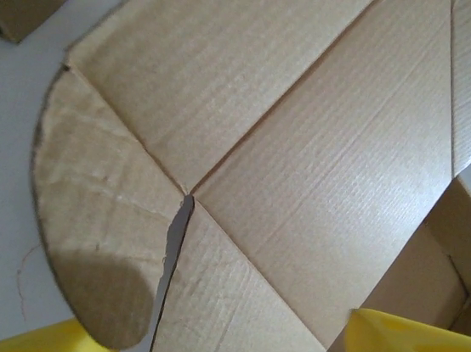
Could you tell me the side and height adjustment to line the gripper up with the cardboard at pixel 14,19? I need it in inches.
It needs 3.8 inches to the left and 3.2 inches up.

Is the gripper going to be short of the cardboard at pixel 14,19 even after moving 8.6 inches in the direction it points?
no

